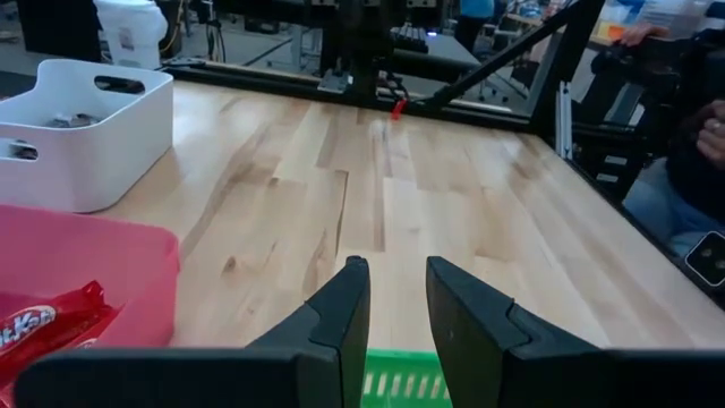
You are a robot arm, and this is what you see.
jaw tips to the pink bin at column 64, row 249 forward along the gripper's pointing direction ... 10.5 cm
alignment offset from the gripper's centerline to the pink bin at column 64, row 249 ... 19.7 cm to the left and 4.6 cm down
